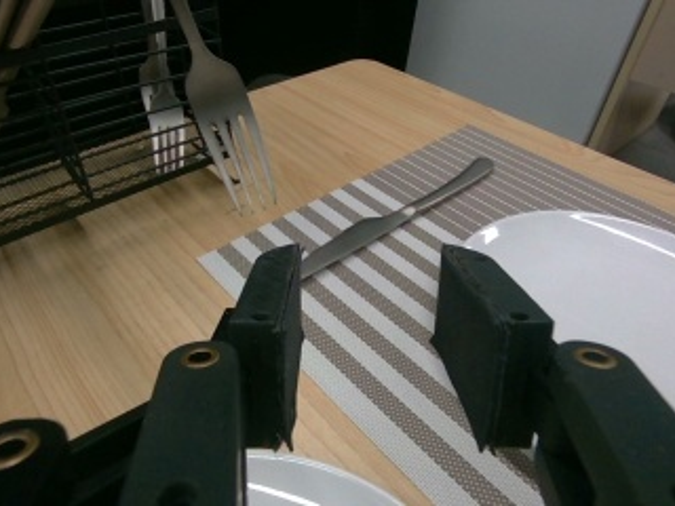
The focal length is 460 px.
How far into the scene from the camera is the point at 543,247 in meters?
0.31

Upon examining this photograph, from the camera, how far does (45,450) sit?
0.05m

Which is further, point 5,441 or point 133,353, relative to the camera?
point 133,353

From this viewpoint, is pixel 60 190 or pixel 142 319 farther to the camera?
pixel 60 190

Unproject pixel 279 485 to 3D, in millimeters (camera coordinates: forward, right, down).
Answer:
(180, -23, 92)

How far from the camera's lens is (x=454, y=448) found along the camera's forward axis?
212mm

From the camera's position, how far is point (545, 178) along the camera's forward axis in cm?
38.3

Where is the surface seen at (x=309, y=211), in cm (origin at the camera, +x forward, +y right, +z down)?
(33.9, -2.1, -3.0)

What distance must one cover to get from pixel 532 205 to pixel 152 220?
28.5 cm

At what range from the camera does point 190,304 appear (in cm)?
27.0

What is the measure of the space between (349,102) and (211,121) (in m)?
0.32

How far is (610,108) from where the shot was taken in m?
1.32

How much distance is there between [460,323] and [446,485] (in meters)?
0.15

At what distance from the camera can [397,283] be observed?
28.8 cm

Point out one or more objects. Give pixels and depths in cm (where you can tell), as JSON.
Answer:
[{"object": "wire rack", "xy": [3, 135]}, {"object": "table", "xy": [98, 294], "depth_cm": 27.4}]

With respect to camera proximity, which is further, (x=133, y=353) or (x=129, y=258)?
(x=129, y=258)

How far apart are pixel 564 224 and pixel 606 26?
1225 mm

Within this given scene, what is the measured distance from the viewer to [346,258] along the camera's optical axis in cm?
30.4
